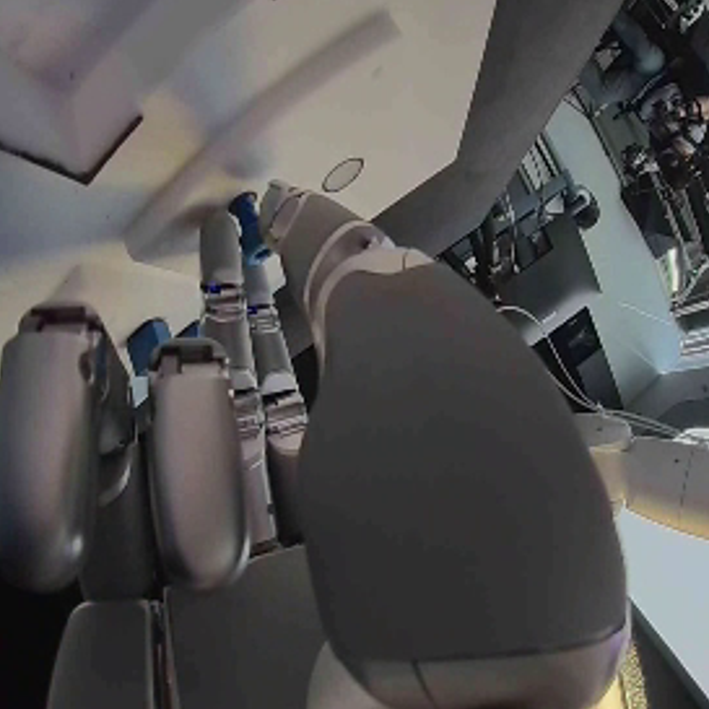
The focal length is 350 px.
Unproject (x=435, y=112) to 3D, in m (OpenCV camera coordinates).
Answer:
(0.043, -0.101, 0.164)

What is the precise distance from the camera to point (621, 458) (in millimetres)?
387

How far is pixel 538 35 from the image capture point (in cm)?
14.6

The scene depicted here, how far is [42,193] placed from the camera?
0.067m

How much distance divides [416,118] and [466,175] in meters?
0.176

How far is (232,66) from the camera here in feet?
0.251

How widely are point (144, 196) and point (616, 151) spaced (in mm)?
3586

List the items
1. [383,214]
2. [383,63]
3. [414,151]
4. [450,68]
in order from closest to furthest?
[383,63] < [450,68] < [414,151] < [383,214]

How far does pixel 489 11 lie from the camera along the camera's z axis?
11.0cm

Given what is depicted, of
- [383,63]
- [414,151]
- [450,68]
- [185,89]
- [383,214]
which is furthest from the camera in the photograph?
[383,214]

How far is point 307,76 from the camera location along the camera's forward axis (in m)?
0.092

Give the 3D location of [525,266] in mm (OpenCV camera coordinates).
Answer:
(760, -307, 1424)

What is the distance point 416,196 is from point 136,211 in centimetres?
23.3

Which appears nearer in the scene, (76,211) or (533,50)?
(76,211)

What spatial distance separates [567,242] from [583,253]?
0.272 ft

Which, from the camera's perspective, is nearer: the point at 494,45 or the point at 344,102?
the point at 344,102

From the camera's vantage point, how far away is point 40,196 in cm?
6.7

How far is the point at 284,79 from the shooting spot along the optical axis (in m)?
0.091

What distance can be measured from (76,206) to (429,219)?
1.154 feet

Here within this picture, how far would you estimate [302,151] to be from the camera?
0.121 m

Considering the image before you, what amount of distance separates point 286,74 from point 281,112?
0.033 ft

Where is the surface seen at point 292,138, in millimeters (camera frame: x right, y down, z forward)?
(-21, -60, 111)

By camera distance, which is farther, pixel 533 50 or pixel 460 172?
pixel 460 172
